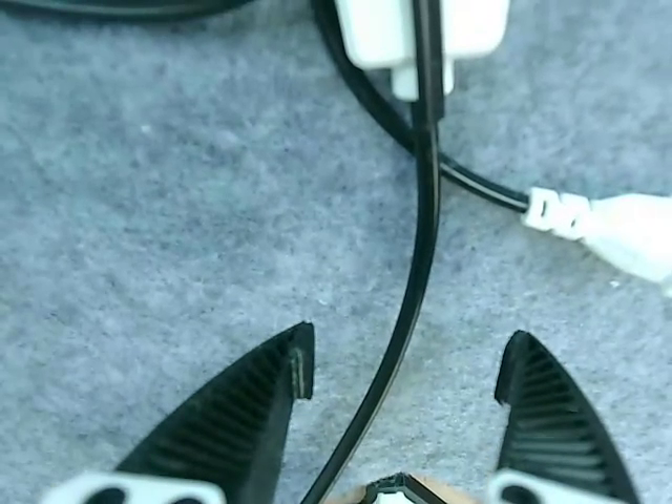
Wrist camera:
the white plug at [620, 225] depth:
0.110 m
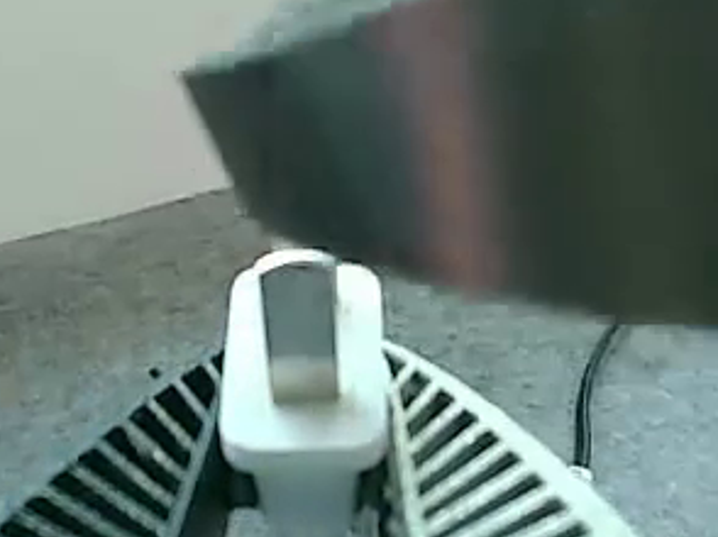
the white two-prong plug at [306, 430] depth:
0.110 m
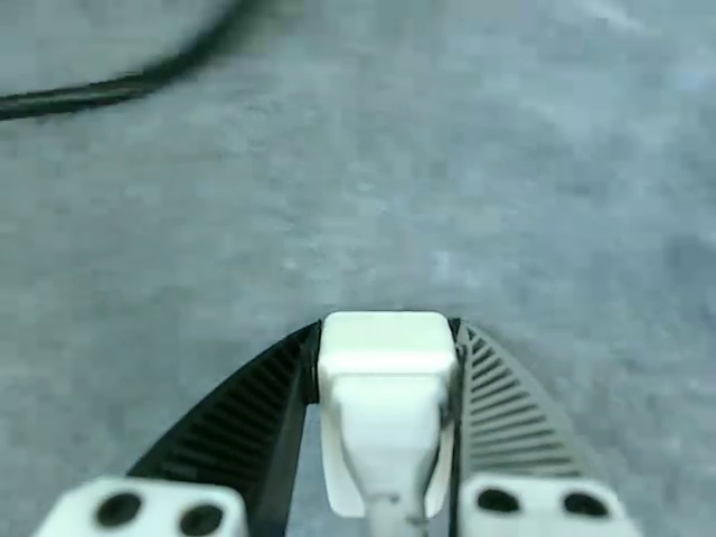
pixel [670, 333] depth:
0.114 m
